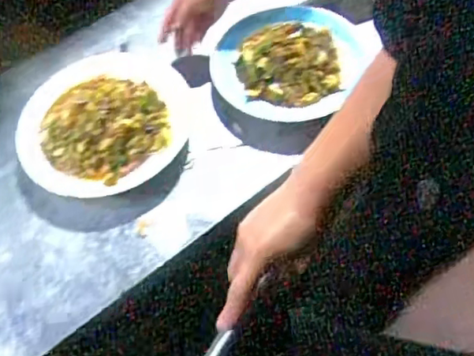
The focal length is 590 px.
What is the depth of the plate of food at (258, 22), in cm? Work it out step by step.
Endpoints: (209, 59), (369, 59)
Physical span ≈ 25.5 cm
Apparent span = 369 - 209 = 160 px
Distance from the camera = focal length · physical span / apparent span = 590 · 25.5 / 160 = 94.0 cm
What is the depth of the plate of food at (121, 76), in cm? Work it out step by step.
Endpoints: (16, 126), (191, 125)
Physical span ≈ 26.6 cm
Apparent span = √((191 - 16)² + (126 - 125)²) = 175 px
Distance from the camera = focal length · physical span / apparent span = 590 · 26.6 / 175 = 89.7 cm
